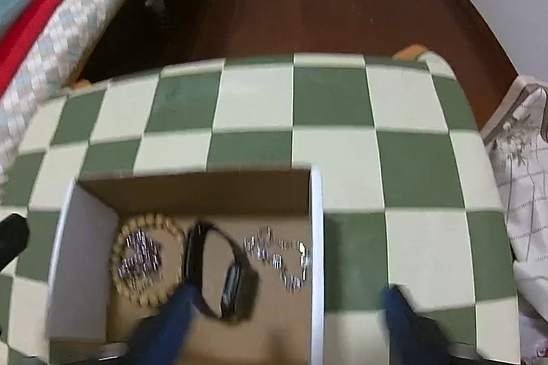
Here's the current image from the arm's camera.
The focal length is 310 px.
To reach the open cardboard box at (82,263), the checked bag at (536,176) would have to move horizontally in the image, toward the left.
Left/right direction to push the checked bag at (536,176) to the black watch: left.
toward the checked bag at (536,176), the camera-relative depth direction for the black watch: farther
